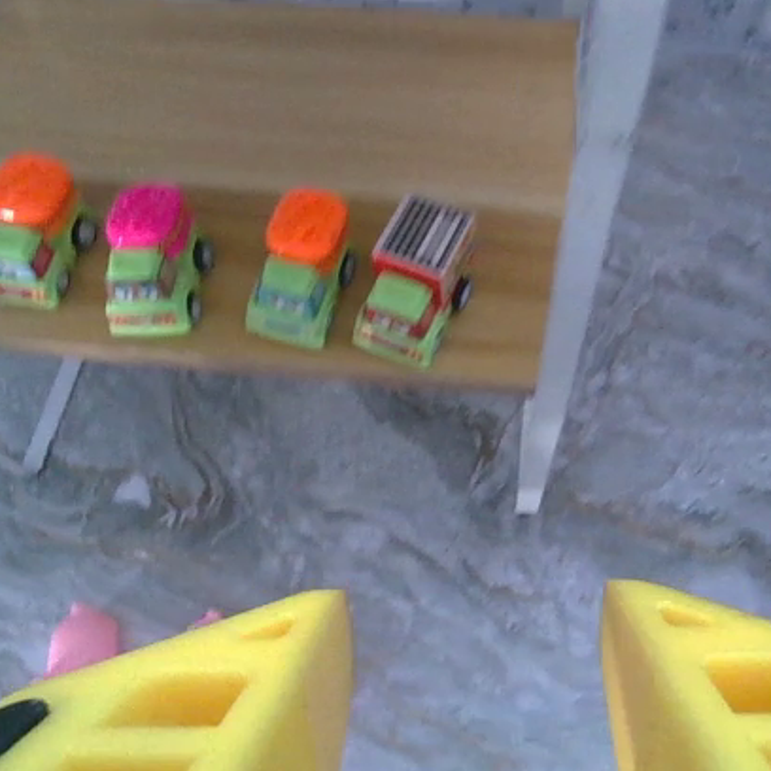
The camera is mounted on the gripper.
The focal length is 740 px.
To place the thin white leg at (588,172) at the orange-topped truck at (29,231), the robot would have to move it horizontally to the left in the image.
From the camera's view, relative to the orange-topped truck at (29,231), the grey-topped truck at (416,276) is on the right.
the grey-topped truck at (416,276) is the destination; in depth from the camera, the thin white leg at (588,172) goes farther
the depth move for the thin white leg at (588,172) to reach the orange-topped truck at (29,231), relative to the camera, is farther
